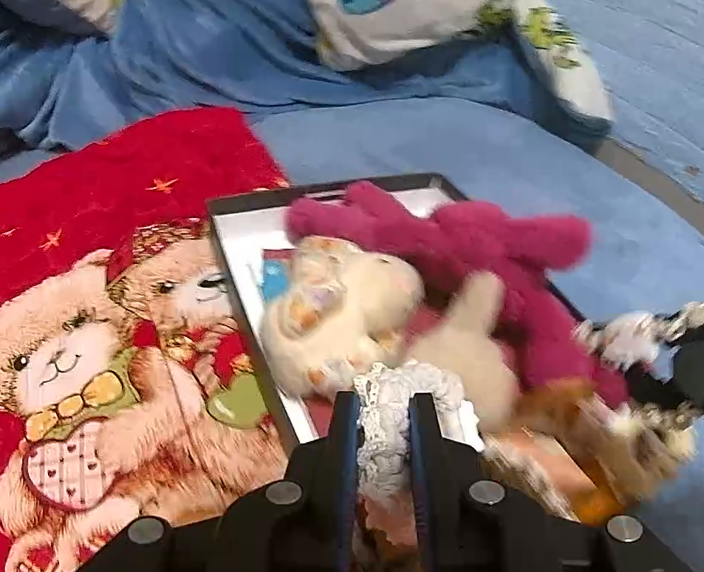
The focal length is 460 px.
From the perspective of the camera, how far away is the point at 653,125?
23.47 inches

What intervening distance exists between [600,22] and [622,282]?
0.552 meters

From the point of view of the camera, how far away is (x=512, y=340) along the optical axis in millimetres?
270

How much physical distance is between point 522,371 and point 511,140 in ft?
1.390

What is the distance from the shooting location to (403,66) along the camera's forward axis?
63.5 cm

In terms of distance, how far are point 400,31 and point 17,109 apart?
54.3 cm

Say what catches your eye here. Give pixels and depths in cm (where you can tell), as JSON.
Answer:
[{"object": "cream plush", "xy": [337, 314], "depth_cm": 23.3}, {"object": "magenta plush", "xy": [455, 240], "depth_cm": 26.0}, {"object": "blue sheet", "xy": [651, 237], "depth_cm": 43.3}, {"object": "white lace band", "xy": [381, 410]}]

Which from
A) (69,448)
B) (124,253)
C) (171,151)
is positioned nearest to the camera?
(69,448)

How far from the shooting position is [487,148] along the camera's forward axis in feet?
1.801

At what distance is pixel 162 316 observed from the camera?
0.957 feet

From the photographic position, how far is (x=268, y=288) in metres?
0.305

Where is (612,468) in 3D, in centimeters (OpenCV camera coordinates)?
(13.1, 9.3, 18.9)

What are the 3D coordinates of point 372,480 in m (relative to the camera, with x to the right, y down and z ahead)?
(0.005, 0.053, 0.115)

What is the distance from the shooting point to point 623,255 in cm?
40.2

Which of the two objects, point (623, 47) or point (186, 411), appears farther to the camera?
point (623, 47)

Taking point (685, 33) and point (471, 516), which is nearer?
point (471, 516)

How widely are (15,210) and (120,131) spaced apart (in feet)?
0.535

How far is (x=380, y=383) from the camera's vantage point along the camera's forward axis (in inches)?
5.17
